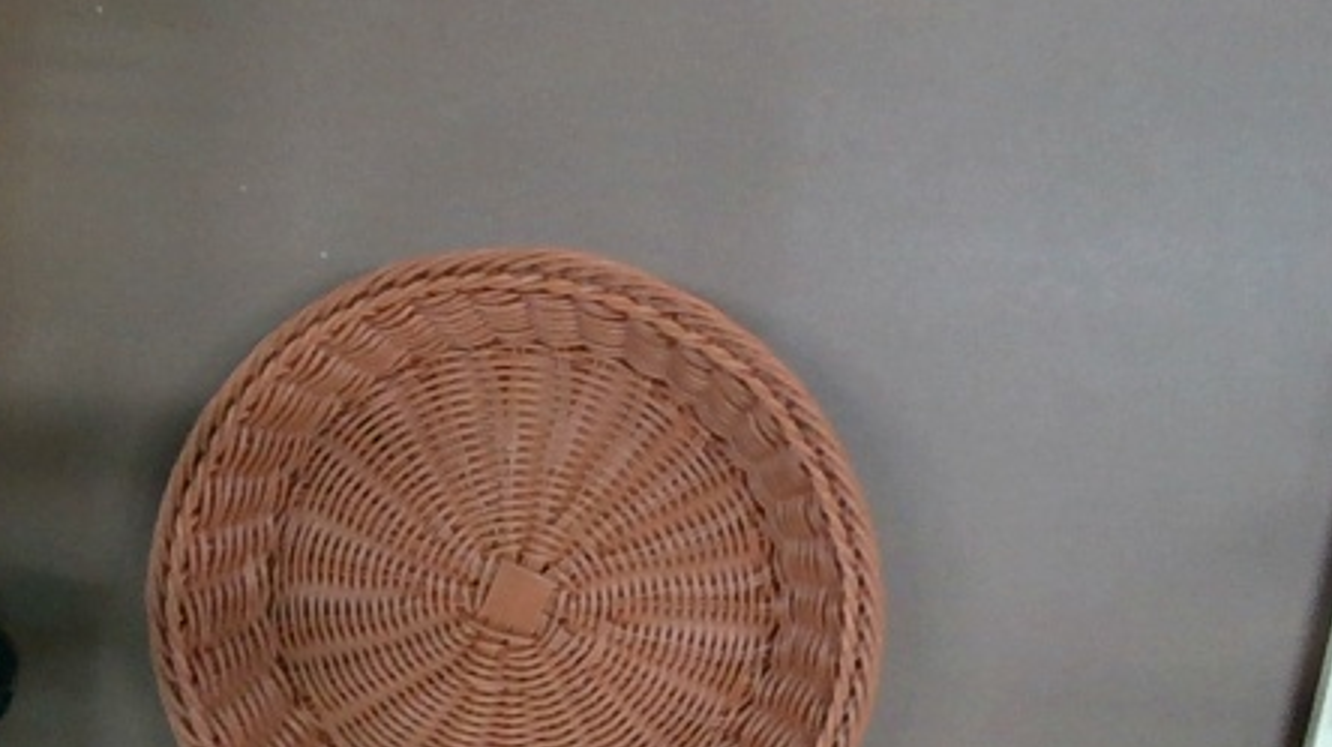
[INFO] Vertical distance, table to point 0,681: 1.7 centimeters
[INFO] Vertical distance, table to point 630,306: 5.5 centimeters
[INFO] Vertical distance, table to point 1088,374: 0.0 centimeters
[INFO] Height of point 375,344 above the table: 3.2 centimeters
